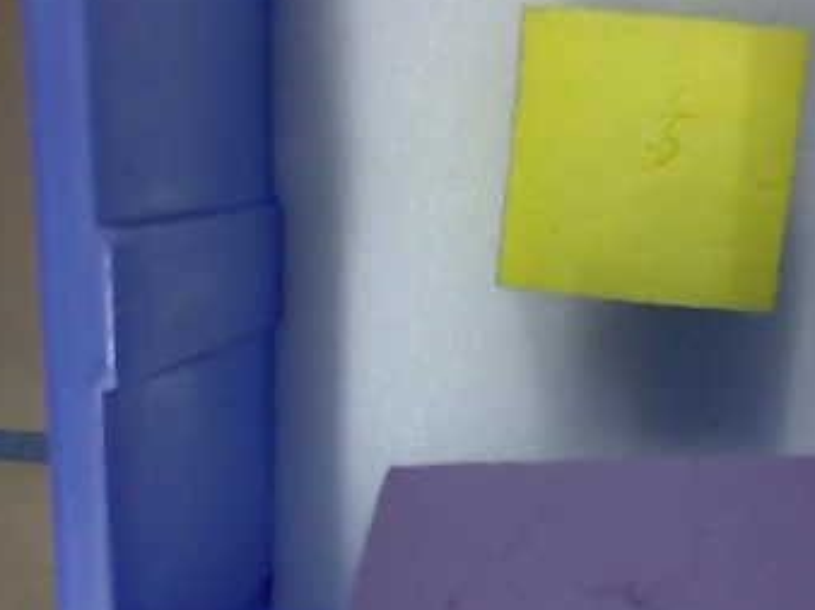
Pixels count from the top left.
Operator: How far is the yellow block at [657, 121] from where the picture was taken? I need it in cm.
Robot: 23.2 cm
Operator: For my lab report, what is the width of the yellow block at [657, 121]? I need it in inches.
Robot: 2.3 in
